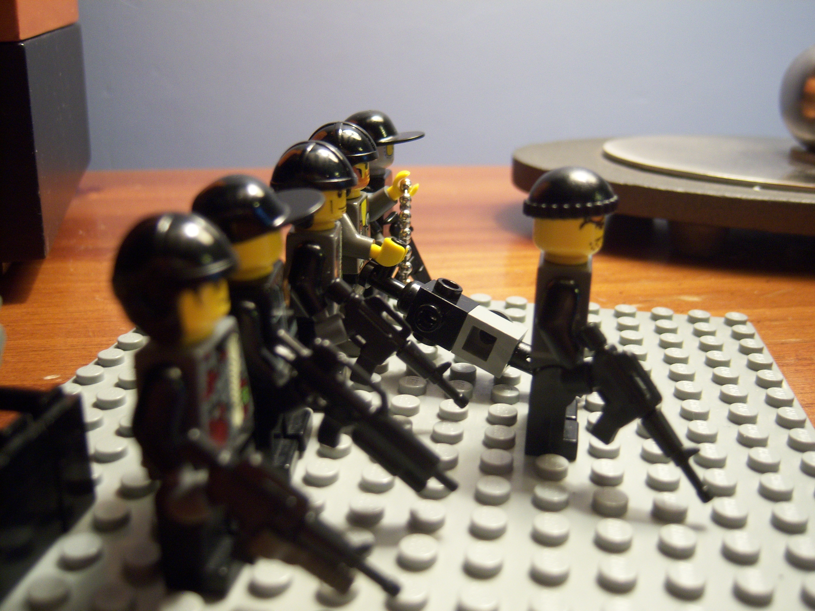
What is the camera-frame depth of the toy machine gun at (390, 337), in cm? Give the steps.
Opposite edges: (333, 280), (463, 407)
Actual size across the line of sight ≈ 2.9 cm
Size in the image = √((463 - 333)² + (407 - 280)²) = 182 px
Focal length ≈ 850 px
Depth = focal length × actual size / size in the image = 850 × 2.9 / 182 = 13.5 cm
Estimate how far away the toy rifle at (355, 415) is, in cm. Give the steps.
Opposite edges: (277, 333), (420, 491)
Actual size across the line of sight ≈ 2.8 cm
Size in the image = √((420 - 277)² + (491 - 333)²) = 213 px
Depth = focal length × actual size / size in the image = 850 × 2.8 / 213 = 11.2 cm
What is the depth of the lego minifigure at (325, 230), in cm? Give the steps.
Opposite edges: (312, 141), (342, 343)
Actual size across the line of sight ≈ 3.4 cm
Size in the image = √((342 - 312)² + (343 - 141)²) = 204 px
Depth = focal length × actual size / size in the image = 850 × 3.4 / 204 = 14.2 cm
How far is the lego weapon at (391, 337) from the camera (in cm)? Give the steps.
Opposite edges: (333, 280), (462, 407)
Actual size across the line of sight ≈ 2.9 cm
Size in the image = √((462 - 333)² + (407 - 280)²) = 181 px
Depth = focal length × actual size / size in the image = 850 × 2.9 / 181 = 13.6 cm
